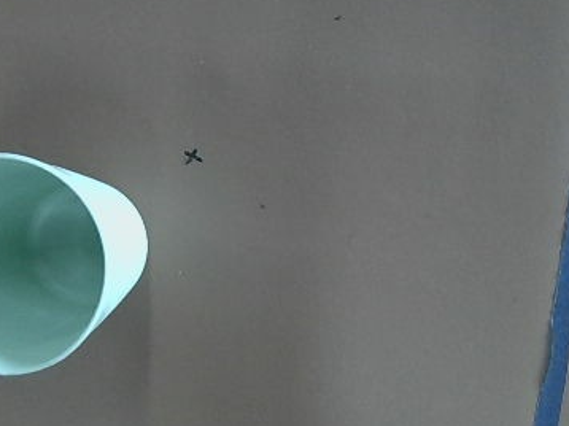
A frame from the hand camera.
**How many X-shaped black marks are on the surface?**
One

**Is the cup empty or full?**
Empty

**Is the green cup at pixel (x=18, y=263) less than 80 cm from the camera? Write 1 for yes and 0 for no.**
1

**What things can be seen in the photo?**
A pale green cup, a brownish-grey surface with a small black X mark, and a strip of blue along the right edge.

